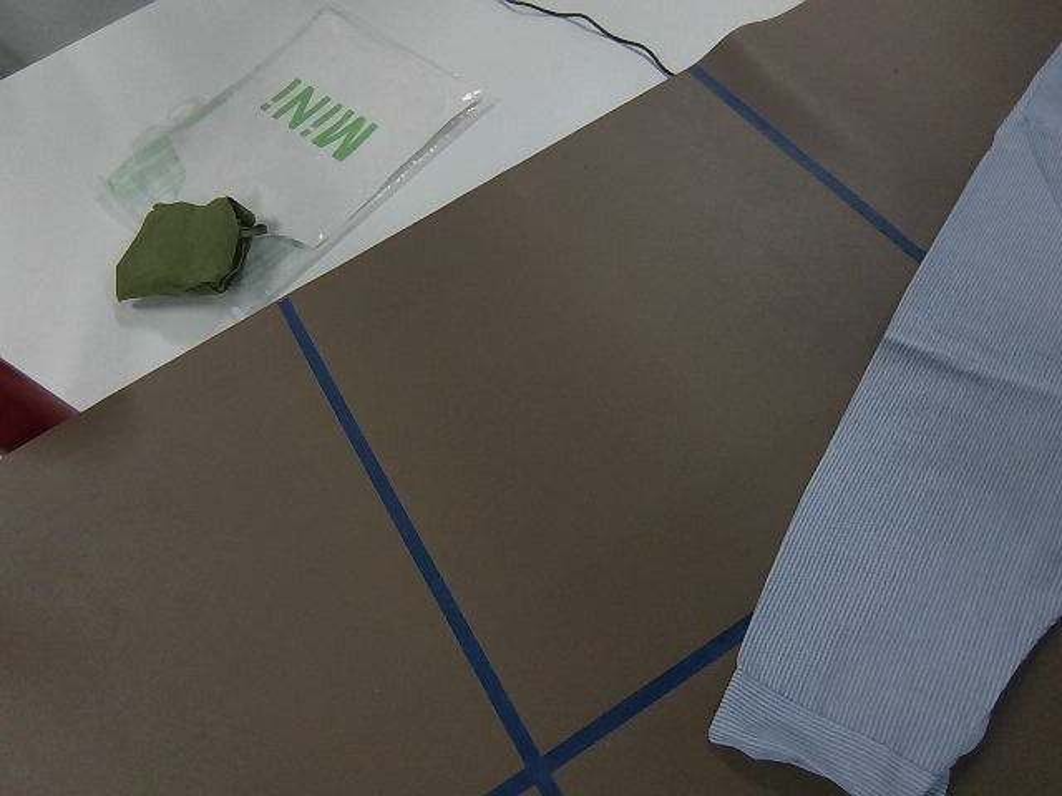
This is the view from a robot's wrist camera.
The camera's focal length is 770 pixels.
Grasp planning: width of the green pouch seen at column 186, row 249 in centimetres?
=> About 12.6cm.
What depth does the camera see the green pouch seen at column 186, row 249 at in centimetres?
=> About 76.8cm.
